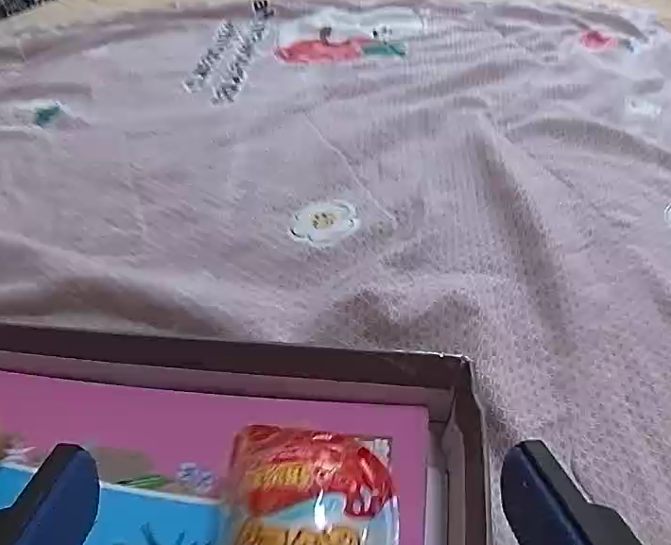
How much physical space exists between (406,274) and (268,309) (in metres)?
0.07

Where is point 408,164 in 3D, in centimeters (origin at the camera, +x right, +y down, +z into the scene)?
(4.3, -6.3, 33.6)

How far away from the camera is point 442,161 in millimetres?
336

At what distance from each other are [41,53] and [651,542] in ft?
2.21

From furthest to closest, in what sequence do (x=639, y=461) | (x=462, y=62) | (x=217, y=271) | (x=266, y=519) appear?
(x=462, y=62), (x=217, y=271), (x=639, y=461), (x=266, y=519)

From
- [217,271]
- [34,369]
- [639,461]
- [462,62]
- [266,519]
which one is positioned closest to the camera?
[266,519]

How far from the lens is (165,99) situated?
1.415 ft

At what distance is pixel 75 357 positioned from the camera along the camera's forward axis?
236 mm

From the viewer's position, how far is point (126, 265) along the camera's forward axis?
0.29 metres

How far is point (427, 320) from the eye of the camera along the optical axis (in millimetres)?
249

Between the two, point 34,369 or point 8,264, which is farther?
point 8,264

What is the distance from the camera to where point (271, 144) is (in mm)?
363

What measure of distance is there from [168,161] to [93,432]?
19.3 cm

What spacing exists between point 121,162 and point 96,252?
0.09 metres

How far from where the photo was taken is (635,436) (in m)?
0.20

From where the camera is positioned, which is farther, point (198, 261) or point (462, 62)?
point (462, 62)

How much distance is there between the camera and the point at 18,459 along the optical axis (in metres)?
0.21

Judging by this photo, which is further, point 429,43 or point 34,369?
point 429,43

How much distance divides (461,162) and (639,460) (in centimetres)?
19.8

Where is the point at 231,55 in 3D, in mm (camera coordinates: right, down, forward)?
(-93, -197, 494)

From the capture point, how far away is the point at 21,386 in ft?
0.78

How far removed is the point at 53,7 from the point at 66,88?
489mm

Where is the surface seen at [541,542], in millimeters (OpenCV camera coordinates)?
(39, 49, 94)
